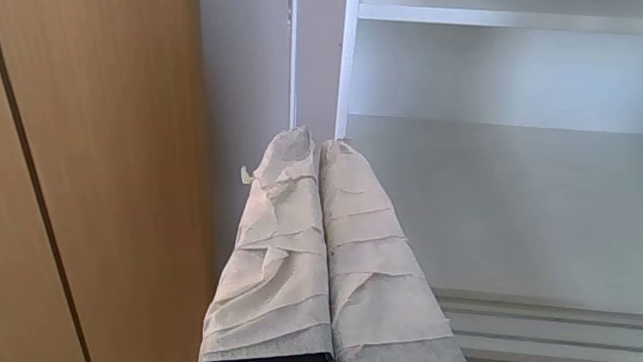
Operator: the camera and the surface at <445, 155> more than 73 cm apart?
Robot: yes
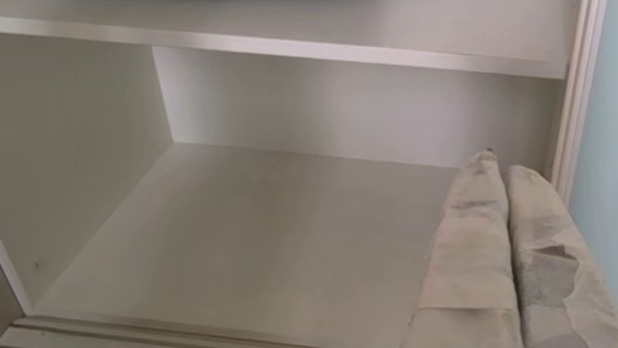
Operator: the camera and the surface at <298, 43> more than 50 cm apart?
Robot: yes
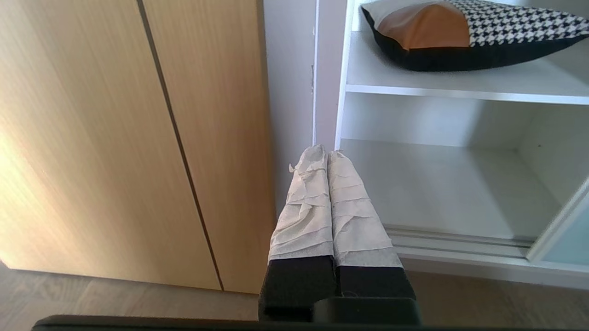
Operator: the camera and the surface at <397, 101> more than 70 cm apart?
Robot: yes
